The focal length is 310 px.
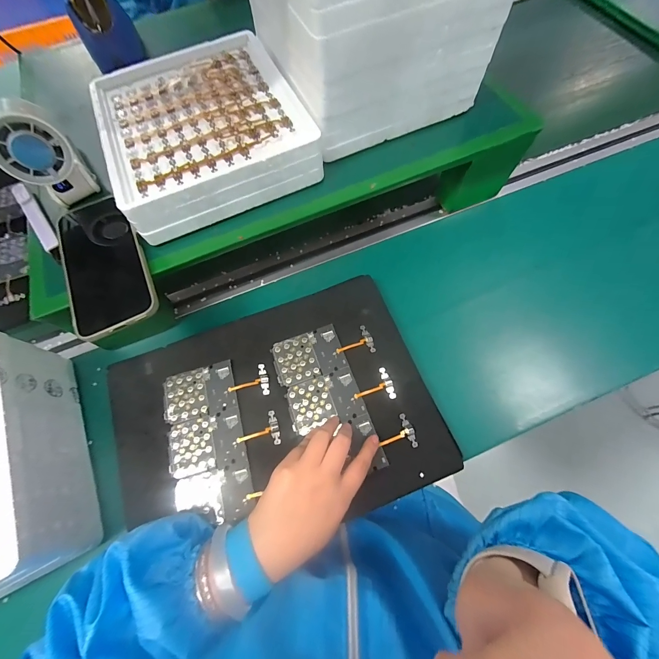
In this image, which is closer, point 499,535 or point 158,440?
point 499,535

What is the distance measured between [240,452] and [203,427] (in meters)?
0.050

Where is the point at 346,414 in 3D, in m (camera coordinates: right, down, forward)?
(0.018, 0.093, 0.336)

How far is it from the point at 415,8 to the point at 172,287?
39.9cm

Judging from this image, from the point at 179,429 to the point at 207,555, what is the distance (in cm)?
13.0

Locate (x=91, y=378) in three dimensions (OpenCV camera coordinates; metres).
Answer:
(-0.303, 0.063, 0.391)

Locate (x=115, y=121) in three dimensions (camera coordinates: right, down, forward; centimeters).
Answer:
(-22.9, -22.3, 32.9)

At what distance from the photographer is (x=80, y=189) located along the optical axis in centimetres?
34.1

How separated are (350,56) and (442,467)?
39.6cm

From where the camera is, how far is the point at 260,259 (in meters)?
0.445

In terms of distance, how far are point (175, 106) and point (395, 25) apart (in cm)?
23.6

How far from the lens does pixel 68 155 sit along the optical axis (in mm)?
304

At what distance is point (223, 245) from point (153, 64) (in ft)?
0.843

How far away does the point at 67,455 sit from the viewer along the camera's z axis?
12.36 inches

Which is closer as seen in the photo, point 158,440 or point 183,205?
point 183,205

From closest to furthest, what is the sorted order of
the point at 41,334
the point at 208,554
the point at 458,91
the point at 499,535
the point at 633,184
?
the point at 499,535 → the point at 208,554 → the point at 458,91 → the point at 41,334 → the point at 633,184

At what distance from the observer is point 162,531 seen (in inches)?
10.19

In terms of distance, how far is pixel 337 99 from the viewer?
0.971 ft

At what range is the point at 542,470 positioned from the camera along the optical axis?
1.798 meters

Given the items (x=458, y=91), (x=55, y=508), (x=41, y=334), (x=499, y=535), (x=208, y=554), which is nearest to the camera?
(x=499, y=535)

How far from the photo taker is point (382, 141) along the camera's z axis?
0.357 meters

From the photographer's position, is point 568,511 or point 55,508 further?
point 55,508

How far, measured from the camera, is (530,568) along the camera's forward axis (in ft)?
0.523
